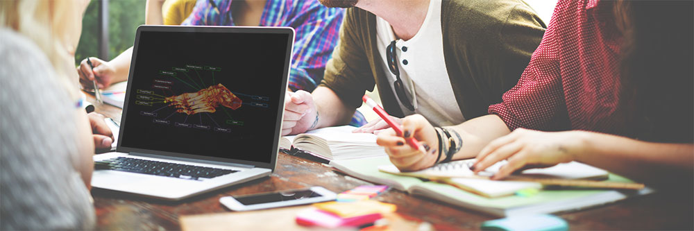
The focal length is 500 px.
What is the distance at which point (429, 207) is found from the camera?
63 centimetres

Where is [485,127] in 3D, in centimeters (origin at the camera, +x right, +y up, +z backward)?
(26, -2, -92)

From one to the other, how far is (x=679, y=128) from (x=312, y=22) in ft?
3.99

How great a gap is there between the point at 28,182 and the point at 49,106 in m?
0.06

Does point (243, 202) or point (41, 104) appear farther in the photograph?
point (243, 202)

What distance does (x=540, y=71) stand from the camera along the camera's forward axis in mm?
954

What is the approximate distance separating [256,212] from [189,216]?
7cm

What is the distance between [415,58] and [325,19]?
1.74 feet

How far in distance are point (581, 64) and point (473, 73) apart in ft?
1.05

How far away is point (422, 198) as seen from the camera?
0.67 m

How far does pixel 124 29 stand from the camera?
3.91 meters

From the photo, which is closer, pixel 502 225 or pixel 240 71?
pixel 502 225

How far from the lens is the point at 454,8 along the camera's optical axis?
3.91 ft

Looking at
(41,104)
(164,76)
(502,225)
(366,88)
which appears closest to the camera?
(41,104)

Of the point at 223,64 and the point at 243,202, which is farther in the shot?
the point at 223,64

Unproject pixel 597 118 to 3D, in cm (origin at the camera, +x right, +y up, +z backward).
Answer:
(44, 0, -87)

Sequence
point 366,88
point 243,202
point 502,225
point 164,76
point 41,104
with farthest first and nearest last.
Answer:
point 366,88 > point 164,76 > point 243,202 > point 502,225 > point 41,104

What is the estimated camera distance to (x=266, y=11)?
1754 millimetres

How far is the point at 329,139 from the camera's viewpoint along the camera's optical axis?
0.93m

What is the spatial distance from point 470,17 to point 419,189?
0.61m

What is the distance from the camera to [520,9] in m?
1.13

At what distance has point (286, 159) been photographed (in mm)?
943

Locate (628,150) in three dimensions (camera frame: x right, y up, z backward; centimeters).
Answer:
(39, -5, -69)
